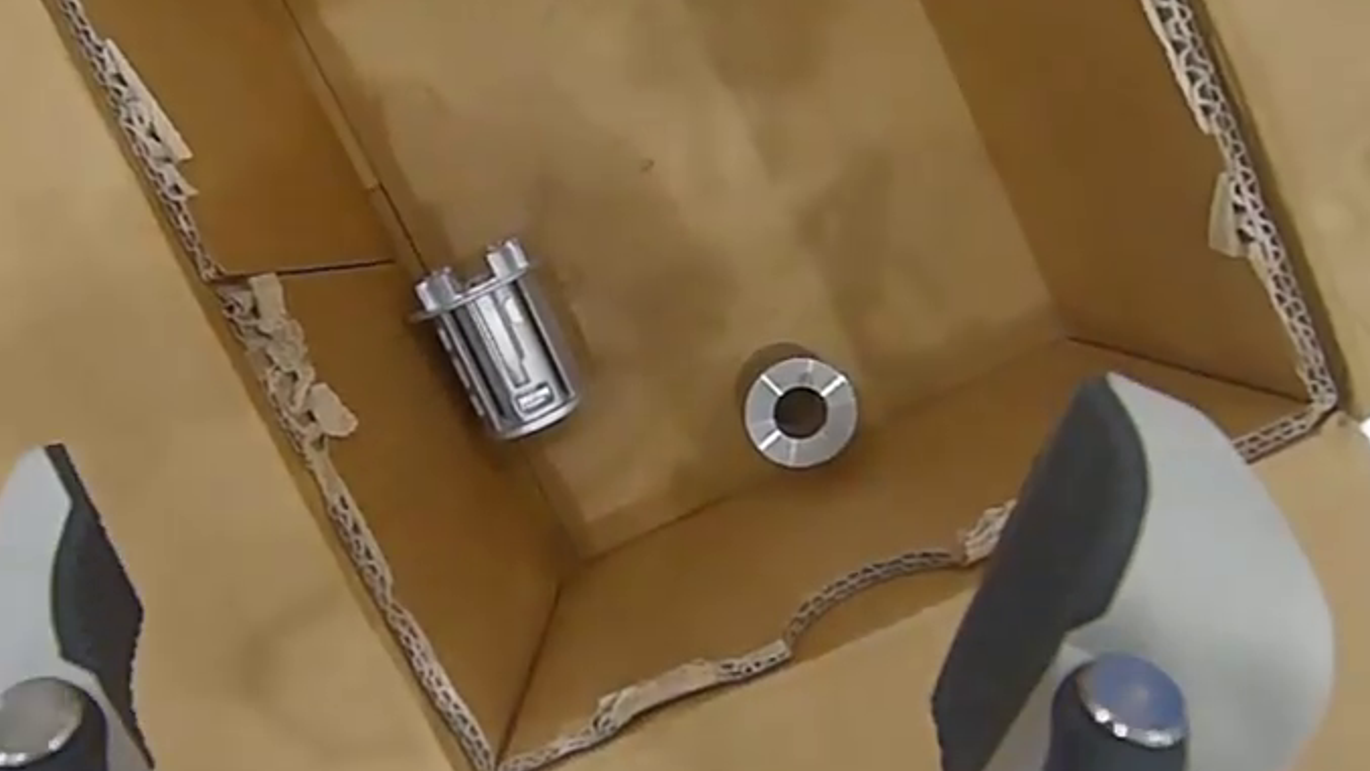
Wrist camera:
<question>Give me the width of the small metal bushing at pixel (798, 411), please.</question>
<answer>3.9 cm</answer>
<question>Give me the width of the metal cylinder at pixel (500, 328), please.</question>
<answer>4.0 cm</answer>
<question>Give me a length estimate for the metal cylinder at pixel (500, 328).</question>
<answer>5.9 cm</answer>
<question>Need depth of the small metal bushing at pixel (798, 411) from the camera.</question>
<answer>34.4 cm</answer>
